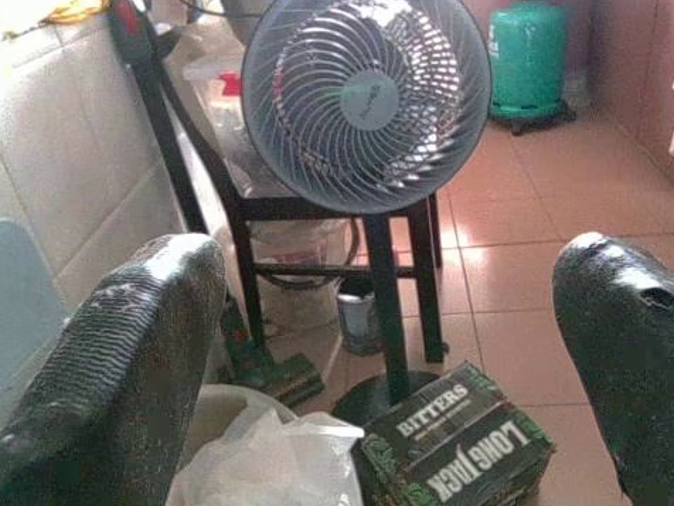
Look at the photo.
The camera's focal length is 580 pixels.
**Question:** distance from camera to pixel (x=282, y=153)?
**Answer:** 594 mm

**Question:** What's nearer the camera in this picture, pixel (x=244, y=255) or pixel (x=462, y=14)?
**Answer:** pixel (x=462, y=14)

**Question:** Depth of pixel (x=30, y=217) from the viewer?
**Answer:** 687 mm

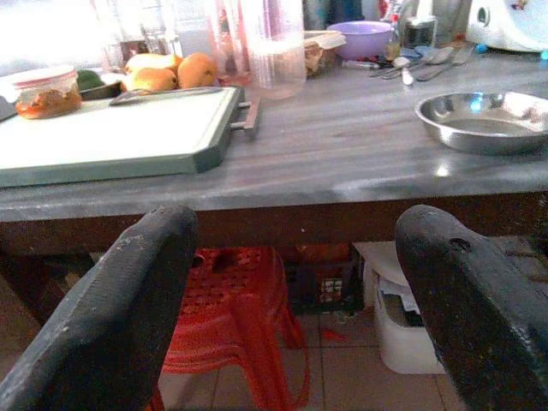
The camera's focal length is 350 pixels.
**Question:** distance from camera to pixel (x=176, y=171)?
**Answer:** 356 mm

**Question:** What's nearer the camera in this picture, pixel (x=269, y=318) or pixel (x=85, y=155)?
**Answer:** pixel (x=85, y=155)

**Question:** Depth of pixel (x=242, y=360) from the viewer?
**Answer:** 578 mm

